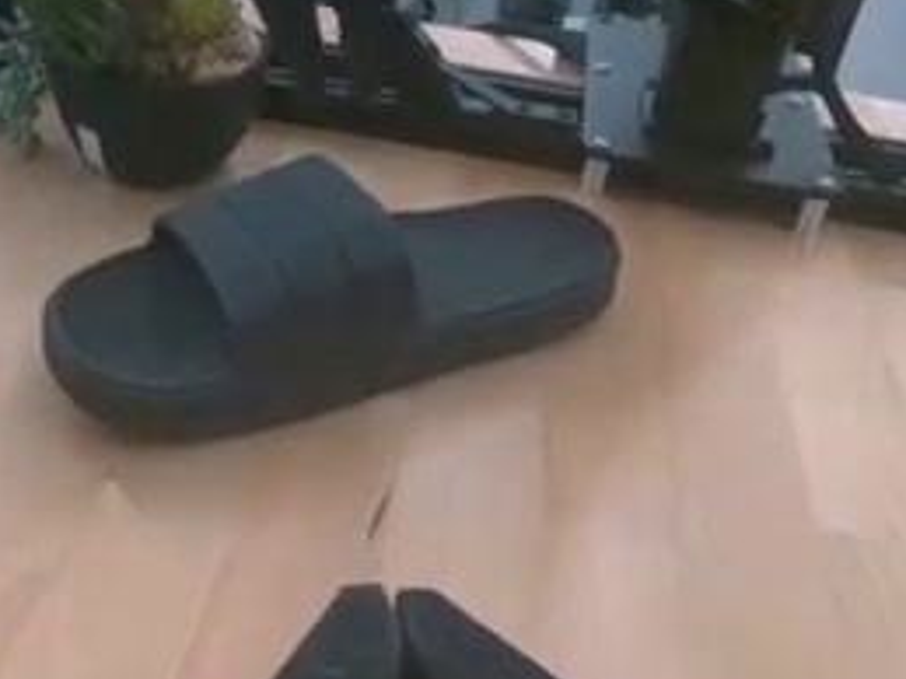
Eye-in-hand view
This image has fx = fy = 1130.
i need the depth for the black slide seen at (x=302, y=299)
It's about 37.2 centimeters away.
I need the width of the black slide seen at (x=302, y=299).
About 8.8 centimeters, judging by the image.
